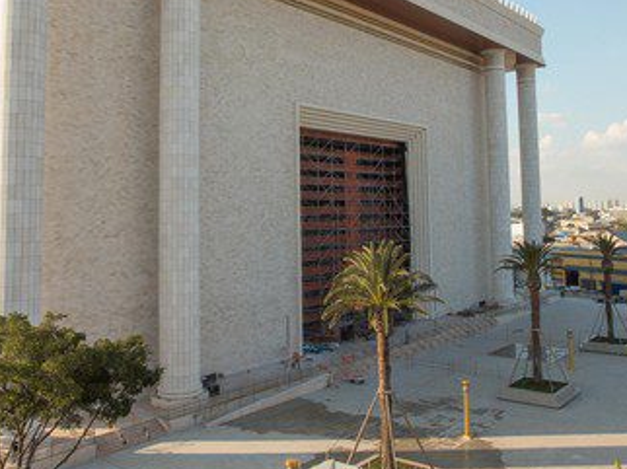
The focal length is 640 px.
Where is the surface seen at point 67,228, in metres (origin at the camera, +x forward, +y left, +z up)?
(23.98, 9.27, 0.29)

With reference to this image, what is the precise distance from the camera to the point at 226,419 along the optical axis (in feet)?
84.8

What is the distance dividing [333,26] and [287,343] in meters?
18.1

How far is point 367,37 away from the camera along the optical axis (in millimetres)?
38812

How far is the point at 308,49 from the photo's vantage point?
34.4 metres

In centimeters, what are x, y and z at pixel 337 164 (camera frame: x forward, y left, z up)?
(3869, -148, 437)

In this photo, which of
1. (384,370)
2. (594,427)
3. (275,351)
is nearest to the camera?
(384,370)

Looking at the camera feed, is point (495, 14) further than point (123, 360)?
Yes

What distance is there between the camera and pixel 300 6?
33881 millimetres

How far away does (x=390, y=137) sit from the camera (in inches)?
1644

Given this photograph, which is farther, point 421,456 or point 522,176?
point 522,176

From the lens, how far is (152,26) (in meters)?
26.4

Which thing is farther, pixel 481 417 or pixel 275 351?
pixel 275 351

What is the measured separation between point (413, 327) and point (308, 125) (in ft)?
48.6

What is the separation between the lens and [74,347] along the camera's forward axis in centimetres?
1595

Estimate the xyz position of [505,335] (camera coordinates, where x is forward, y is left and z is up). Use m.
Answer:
(42.08, -12.27, -6.30)

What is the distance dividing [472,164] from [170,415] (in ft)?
106

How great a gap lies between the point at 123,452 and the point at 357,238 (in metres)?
20.9

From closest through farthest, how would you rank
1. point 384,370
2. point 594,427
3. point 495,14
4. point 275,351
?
point 384,370 → point 594,427 → point 275,351 → point 495,14

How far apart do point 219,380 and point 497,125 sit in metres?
31.0

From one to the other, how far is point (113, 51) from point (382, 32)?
20197 millimetres

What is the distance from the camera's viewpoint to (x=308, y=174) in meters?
36.7

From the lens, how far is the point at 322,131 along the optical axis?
3684 centimetres
